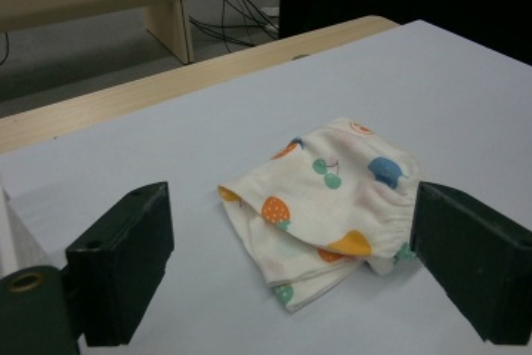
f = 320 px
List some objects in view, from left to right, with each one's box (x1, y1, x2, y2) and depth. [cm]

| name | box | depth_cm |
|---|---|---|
| black cable | [189, 18, 256, 47] | 200.6 |
| white patterned cloth | [219, 118, 424, 312] | 25.9 |

